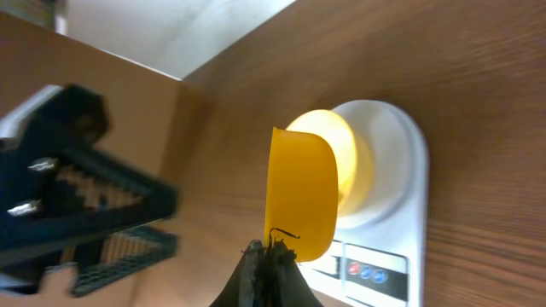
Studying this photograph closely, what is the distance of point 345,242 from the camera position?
0.978 ft

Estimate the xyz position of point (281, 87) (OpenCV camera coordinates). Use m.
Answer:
(0.020, -0.119, 0.502)

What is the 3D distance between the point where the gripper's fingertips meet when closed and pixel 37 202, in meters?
0.106

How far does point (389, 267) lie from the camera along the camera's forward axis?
0.257 m

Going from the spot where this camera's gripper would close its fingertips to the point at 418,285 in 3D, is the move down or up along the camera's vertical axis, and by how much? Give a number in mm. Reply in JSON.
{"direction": "down", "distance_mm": 79}

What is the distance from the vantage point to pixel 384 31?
13.94 inches

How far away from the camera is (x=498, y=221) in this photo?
0.219 meters

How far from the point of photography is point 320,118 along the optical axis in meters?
0.287

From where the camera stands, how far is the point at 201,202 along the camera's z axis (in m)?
0.642

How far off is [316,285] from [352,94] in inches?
9.63

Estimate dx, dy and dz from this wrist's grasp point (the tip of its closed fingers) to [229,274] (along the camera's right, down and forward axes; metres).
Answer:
(-0.074, 0.181, 0.397)

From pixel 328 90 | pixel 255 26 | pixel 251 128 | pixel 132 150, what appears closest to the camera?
pixel 328 90

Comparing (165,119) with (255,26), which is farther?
(165,119)

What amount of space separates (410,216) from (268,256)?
0.213 meters

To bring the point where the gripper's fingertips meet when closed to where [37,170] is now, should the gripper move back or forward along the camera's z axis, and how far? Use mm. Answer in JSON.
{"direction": "forward", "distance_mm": 28}

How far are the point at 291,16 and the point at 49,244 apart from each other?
1.765 ft

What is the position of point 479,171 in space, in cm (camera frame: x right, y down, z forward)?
(18.1, 1.6, 23.7)

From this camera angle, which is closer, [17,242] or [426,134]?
[17,242]

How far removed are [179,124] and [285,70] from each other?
51.2 centimetres

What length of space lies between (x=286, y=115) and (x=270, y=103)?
0.059m

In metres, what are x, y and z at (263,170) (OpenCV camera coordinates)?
(-0.013, 0.031, 0.486)

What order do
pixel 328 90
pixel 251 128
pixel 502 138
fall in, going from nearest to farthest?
pixel 502 138
pixel 328 90
pixel 251 128

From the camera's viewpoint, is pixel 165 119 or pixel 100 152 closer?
pixel 100 152

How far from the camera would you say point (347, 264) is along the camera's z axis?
0.293 meters

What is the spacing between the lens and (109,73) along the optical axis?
0.876 m

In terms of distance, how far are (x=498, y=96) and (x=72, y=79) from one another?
99.5cm

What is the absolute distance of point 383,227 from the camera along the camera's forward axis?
0.267 metres
